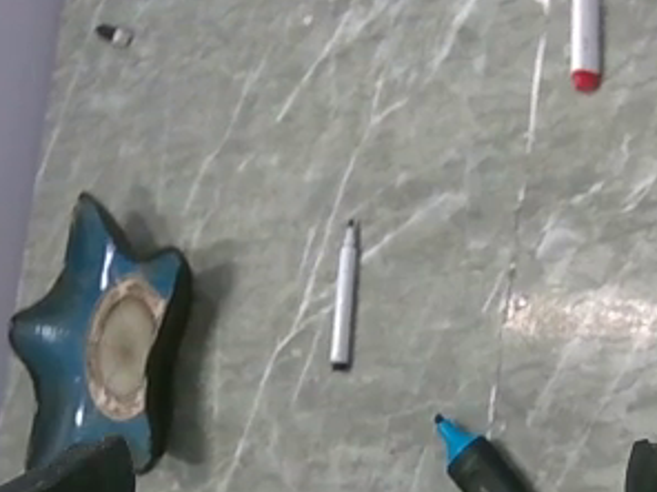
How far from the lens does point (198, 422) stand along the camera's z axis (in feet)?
1.90

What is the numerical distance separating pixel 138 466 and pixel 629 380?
1.065 feet

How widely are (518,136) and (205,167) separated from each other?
25.7 centimetres

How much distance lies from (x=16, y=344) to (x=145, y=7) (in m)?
0.28

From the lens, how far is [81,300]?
67.3cm

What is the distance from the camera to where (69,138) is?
0.77 meters

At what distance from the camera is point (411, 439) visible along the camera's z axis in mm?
454

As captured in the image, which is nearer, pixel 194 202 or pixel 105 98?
pixel 194 202

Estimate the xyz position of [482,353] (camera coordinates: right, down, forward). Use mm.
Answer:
(78, 55, 434)

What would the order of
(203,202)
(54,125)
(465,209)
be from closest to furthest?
1. (465,209)
2. (203,202)
3. (54,125)

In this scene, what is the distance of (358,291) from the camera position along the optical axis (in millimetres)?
503

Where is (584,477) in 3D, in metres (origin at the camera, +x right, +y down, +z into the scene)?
(0.117, 0.105, 0.380)

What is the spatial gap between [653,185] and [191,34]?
0.39 m

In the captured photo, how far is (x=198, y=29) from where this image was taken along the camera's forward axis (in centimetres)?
66.9

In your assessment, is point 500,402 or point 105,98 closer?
point 500,402

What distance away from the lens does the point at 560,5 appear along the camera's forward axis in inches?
17.65

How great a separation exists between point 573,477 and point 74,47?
1.942 feet

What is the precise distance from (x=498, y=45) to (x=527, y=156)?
0.221 feet

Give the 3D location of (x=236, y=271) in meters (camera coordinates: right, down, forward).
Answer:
(-0.060, 0.018, 0.583)

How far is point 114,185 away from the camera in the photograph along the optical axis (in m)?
0.71

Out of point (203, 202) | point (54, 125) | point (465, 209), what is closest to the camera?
point (465, 209)

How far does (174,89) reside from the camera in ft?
2.22

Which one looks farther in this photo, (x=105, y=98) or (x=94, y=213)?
(x=105, y=98)
